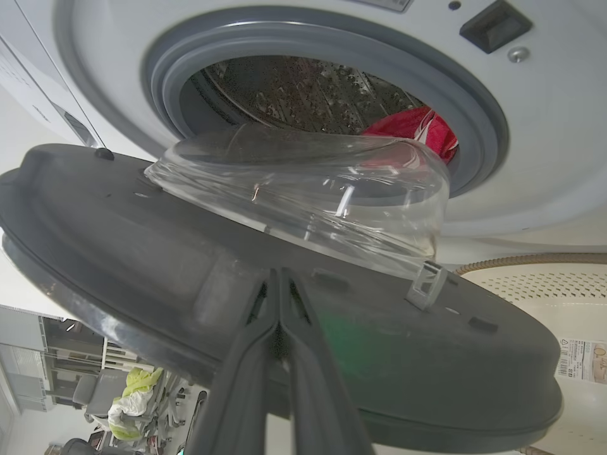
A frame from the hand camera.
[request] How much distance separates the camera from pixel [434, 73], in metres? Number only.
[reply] 0.166
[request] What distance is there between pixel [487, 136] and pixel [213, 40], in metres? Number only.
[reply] 0.182
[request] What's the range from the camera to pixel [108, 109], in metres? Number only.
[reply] 0.287
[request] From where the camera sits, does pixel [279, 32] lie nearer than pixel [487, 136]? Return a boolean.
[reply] True
